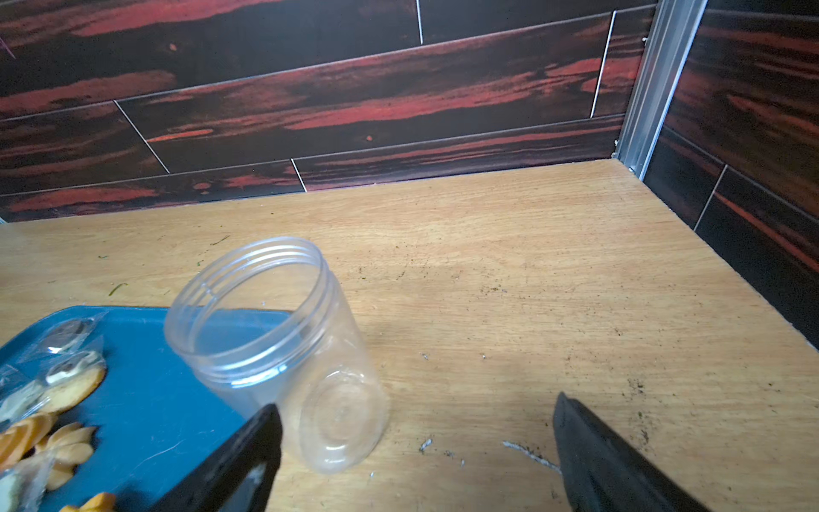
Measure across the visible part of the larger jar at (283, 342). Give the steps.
Real size ≈ 13.4 cm
Opposite edges: (214, 262), (373, 447)
Size in pixels = √((373 - 214)² + (447 - 262)²) = 244 px
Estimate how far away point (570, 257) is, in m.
0.27
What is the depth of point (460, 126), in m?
0.41
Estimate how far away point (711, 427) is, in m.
0.16
